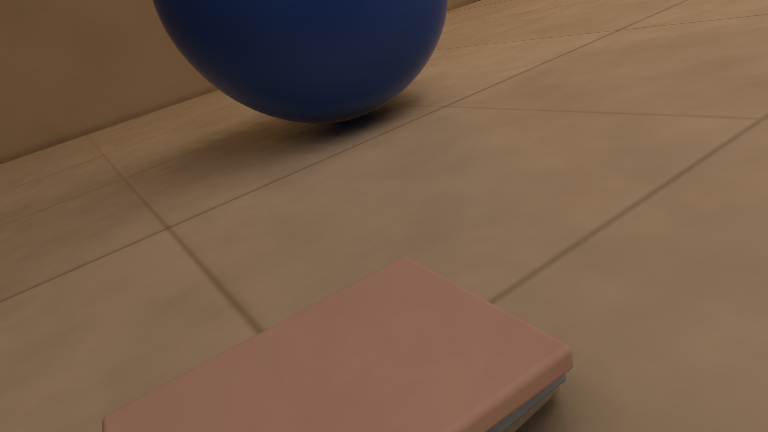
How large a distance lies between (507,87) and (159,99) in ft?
6.97

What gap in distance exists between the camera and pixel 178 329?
0.50m

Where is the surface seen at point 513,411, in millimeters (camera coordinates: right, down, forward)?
(61, 91, 247)

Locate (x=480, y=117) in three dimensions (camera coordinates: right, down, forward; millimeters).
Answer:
(162, -165, 886)

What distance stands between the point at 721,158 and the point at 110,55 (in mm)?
2640

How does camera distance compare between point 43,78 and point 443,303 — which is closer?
point 443,303

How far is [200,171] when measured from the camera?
109.5 centimetres

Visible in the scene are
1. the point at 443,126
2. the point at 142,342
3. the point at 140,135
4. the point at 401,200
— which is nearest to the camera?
the point at 142,342

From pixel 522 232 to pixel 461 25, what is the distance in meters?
2.09

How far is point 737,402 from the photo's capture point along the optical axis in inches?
10.49

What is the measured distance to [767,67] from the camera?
2.362 ft

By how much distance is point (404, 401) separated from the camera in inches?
9.99

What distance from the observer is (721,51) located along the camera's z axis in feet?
2.80

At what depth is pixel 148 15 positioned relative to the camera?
99.66 inches

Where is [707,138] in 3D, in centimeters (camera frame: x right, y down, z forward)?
(34.6, -8.3, 56.4)

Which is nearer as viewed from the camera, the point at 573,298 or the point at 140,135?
the point at 573,298

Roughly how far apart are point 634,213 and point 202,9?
0.77 m

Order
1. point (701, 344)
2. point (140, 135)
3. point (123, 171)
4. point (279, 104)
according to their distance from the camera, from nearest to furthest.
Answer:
1. point (701, 344)
2. point (279, 104)
3. point (123, 171)
4. point (140, 135)

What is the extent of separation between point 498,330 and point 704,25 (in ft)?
3.48

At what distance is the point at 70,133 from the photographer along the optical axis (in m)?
2.46

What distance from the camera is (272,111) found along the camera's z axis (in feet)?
3.44

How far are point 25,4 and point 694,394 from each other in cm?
281.7

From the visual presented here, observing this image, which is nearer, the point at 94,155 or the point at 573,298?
the point at 573,298
